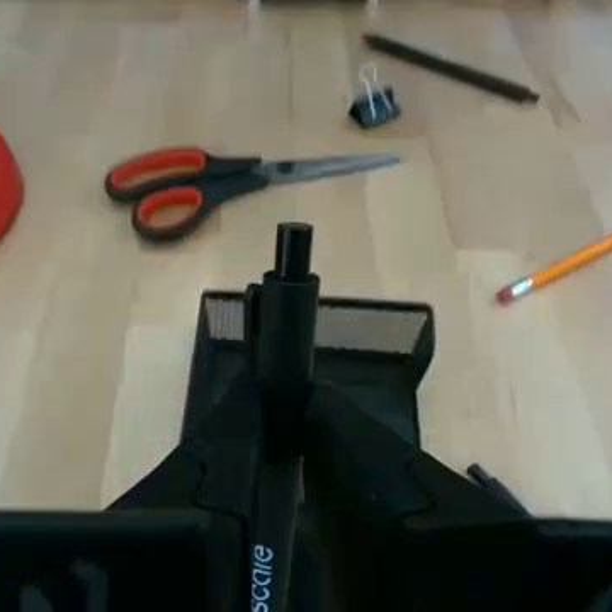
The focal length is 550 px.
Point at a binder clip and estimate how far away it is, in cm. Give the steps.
Location: (376, 109)
Edge pixels: (348, 114), (386, 87)
Size in the image = sqrt((386 - 348)**2 + (114 - 87)**2) = 47 px
Physical size ~ 3.3 cm
Distance = focal length * physical size / size in the image = 550 * 3.3 / 47 = 38.6 cm
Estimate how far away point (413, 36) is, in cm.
45.1
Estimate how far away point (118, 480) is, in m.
0.252
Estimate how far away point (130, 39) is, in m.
0.459
